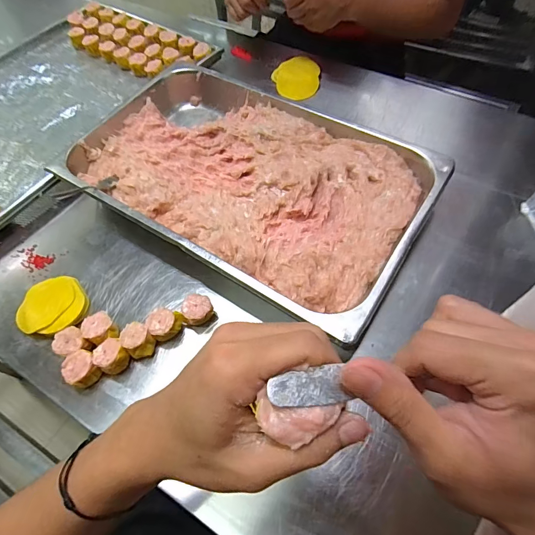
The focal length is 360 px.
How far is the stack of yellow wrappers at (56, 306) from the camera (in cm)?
49.3
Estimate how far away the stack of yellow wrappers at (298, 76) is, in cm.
73.1
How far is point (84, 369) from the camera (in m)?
0.422
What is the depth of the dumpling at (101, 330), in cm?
46.2
